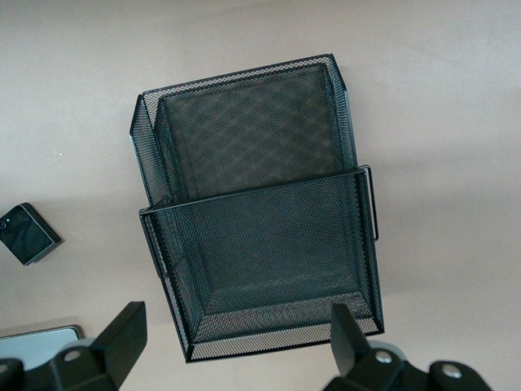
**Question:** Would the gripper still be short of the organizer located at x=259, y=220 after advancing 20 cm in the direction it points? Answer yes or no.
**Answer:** Yes

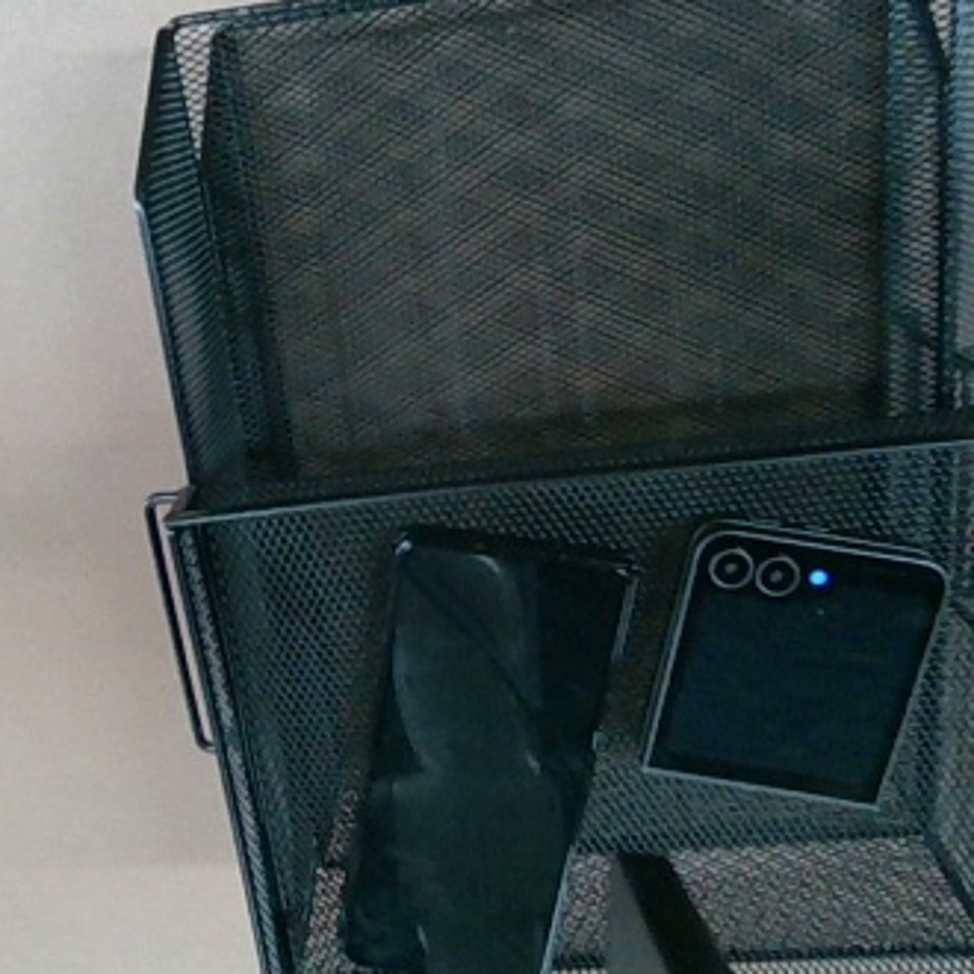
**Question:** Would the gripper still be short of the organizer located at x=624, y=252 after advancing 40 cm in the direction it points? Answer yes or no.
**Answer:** No

